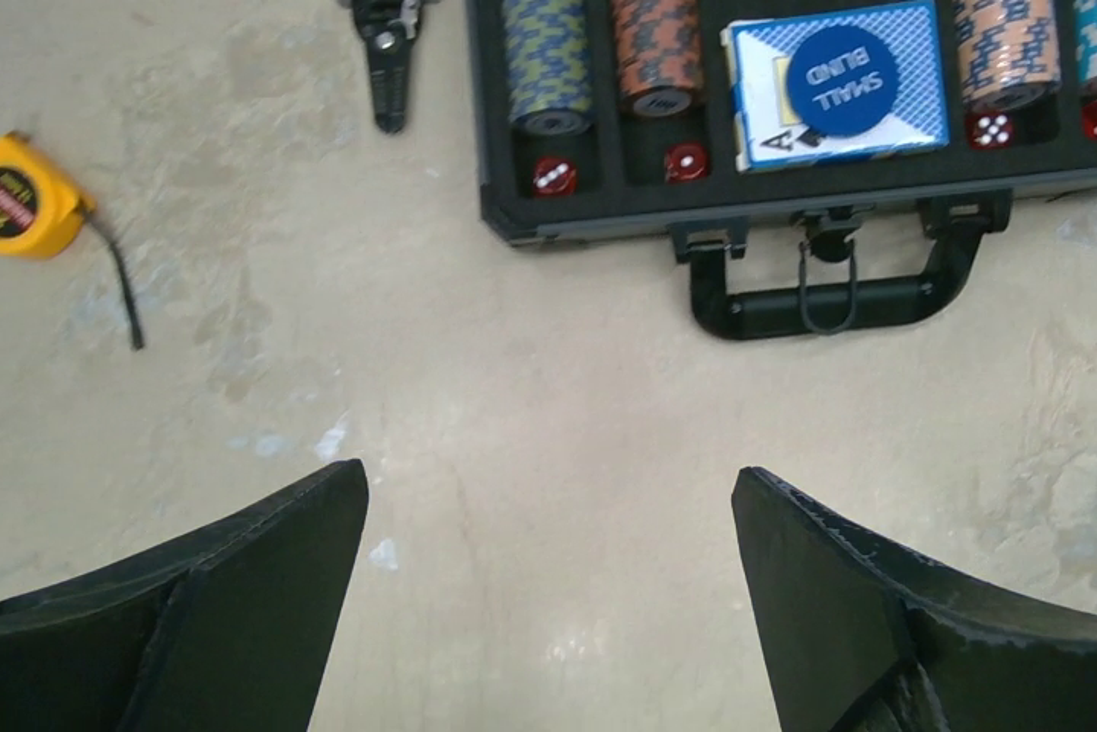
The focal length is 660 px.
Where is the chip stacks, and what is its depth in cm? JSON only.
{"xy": [543, 61], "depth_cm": 29.3}
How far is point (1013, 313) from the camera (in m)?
0.35
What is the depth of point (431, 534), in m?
0.37
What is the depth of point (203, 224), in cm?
37.4
